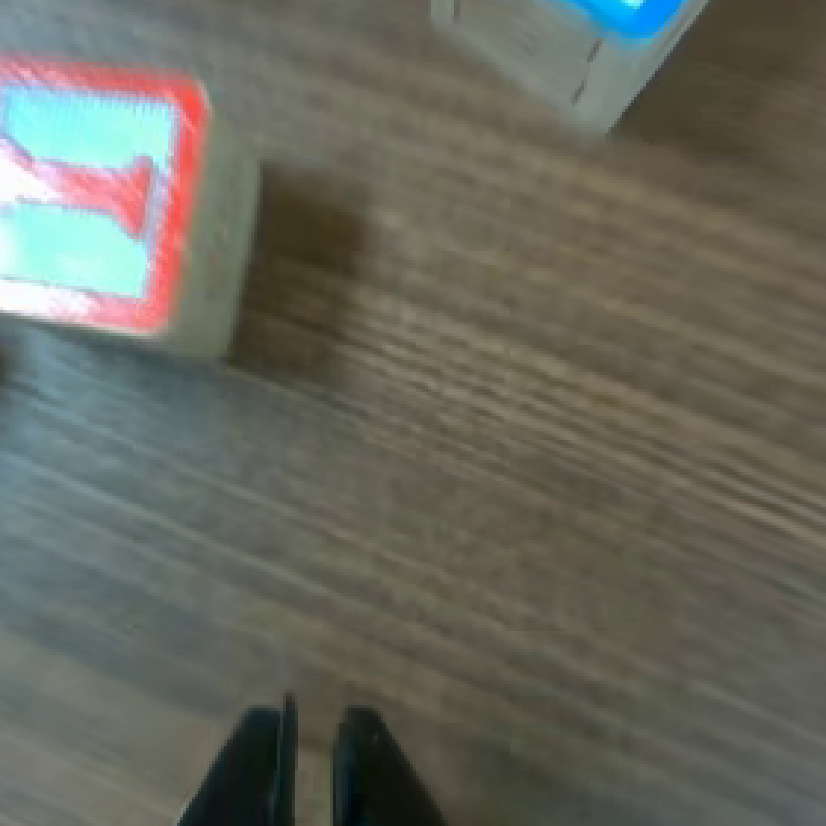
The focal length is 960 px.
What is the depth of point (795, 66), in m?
0.127
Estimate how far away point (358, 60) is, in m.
0.135
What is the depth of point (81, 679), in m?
0.138
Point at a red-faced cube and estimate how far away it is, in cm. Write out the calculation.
Location: (78, 199)
Endpoints: (73, 328), (126, 68)
Size in pixels = √((126 - 73)² + (328 - 68)²) = 265 px
Physical size ≈ 3.0 cm
Depth = focal length · physical size / size in pixels = 960 · 3.0 / 265 = 10.9 cm
